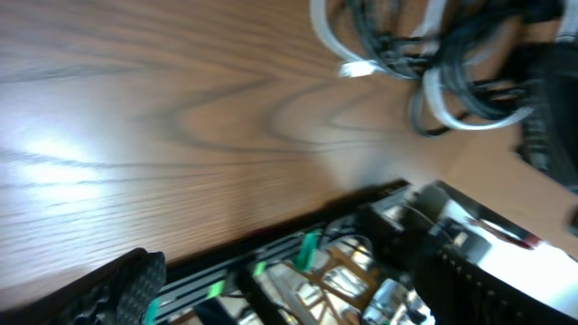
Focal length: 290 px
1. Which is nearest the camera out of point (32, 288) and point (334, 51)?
Point (32, 288)
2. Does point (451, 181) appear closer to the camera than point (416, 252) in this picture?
No
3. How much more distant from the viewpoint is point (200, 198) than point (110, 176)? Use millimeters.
69 millimetres
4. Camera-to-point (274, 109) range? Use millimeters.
283 millimetres
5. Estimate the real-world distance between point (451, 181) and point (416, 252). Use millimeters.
617 millimetres
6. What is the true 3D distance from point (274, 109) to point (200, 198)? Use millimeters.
111 millimetres
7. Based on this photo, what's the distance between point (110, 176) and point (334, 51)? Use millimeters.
229 millimetres
